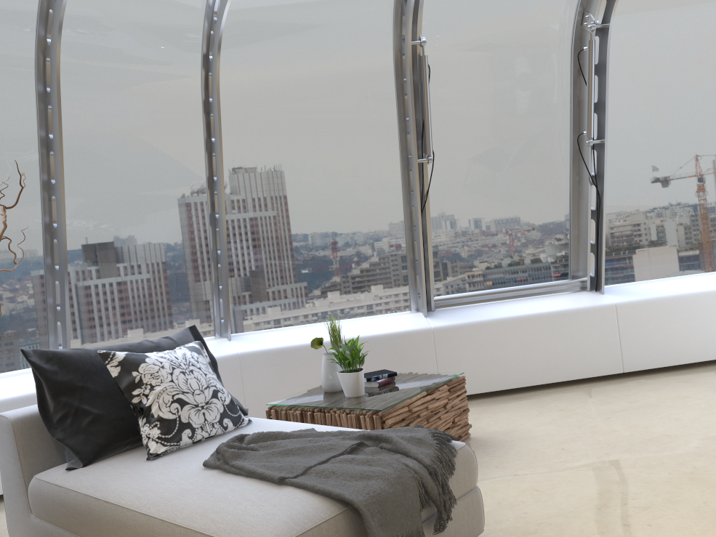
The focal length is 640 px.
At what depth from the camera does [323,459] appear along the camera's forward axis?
2.46 m

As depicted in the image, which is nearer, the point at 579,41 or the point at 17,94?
the point at 17,94

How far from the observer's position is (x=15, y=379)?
14.1 feet

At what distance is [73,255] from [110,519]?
8.63 ft

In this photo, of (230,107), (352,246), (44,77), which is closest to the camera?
(44,77)

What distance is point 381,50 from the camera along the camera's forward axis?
197 inches

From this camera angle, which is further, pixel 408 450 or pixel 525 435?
pixel 525 435

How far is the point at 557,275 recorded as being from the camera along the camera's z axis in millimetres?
5757

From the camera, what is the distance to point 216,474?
2.54 metres

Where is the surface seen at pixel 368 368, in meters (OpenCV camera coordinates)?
(0.08, 0.79, 5.11)

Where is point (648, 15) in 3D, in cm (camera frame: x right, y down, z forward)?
(233, -202, 517)

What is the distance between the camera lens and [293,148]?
5.16 meters

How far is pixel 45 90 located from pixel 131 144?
0.67 m

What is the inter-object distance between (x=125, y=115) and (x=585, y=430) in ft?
12.4

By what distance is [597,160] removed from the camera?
5285 millimetres

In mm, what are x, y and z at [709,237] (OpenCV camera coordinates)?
(3174, -276, 5844)

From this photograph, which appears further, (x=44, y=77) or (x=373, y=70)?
(x=373, y=70)

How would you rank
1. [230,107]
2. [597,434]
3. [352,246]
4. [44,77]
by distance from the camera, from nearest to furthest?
[597,434] < [44,77] < [230,107] < [352,246]

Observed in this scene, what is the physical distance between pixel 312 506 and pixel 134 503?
749mm

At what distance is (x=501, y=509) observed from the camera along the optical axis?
2.99m

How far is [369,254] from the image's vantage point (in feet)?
18.0

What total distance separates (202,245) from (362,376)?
6.70 ft

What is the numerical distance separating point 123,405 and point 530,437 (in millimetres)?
2430
